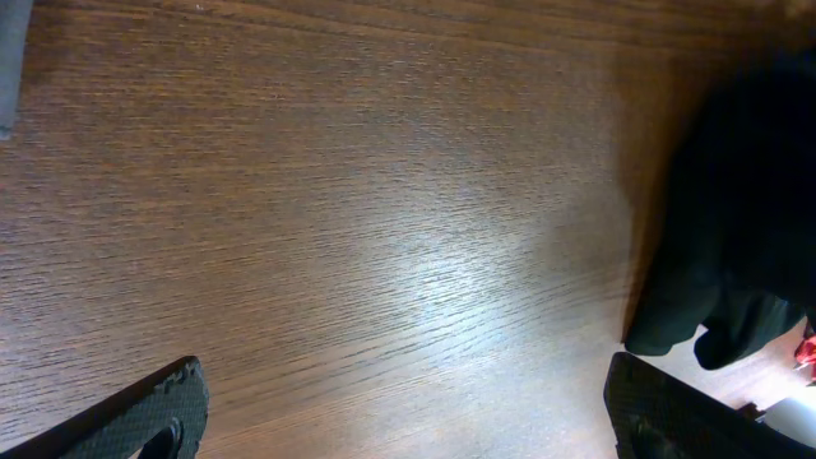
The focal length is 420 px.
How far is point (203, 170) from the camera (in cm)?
13.7
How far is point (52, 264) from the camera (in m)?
0.130
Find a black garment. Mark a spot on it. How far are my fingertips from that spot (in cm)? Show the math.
Where the fingertips would meet: at (404, 377), depth ≈ 9.5 cm
Black garment: at (732, 272), depth ≈ 26.1 cm
Ahead = object depth - fingertip depth = 26.1 - 9.5 = 16.6 cm
Right of the fingertips ≈ 20.7 cm
Down from the fingertips ≈ -0.7 cm
Straight-line distance = √(ahead² + right² + down²) = √(16.6² + 20.7² + (-0.7)²) = 26.5 cm
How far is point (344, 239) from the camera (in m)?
0.173
